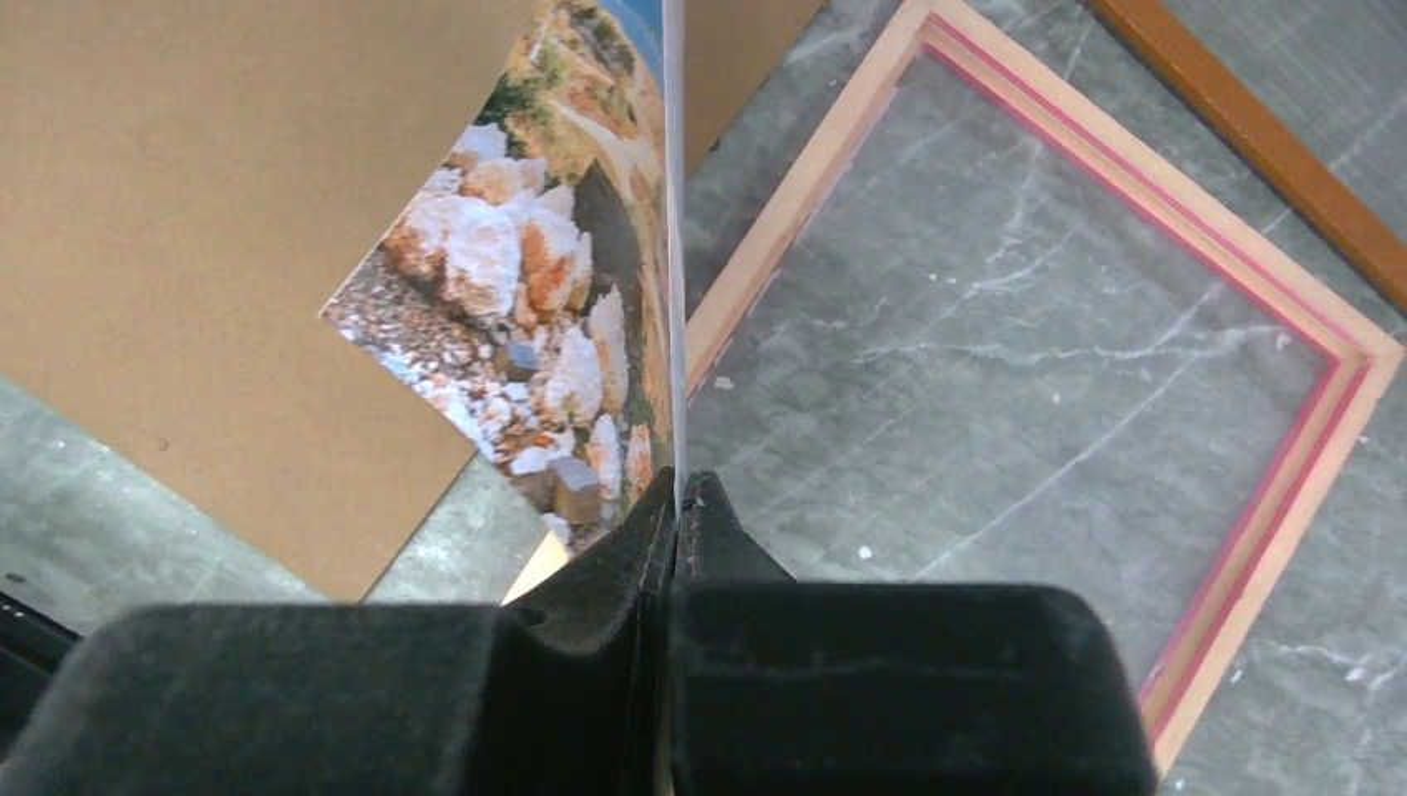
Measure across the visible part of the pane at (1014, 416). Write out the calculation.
Real size: about 28.7 cm
Edges: (782, 262), (1215, 549)
Apparent size = sqrt((1215 - 782)^2 + (549 - 262)^2) = 519 px
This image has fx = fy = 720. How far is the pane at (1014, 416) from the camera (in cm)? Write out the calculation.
Distance = focal length * real size / apparent size = 720 * 28.7 / 519 = 39.8 cm
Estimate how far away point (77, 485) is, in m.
0.318
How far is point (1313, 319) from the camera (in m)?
0.395
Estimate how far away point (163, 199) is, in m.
0.320
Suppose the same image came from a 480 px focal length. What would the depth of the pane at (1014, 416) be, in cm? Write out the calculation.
Distance = focal length * real size / apparent size = 480 * 28.7 / 519 = 26.5 cm
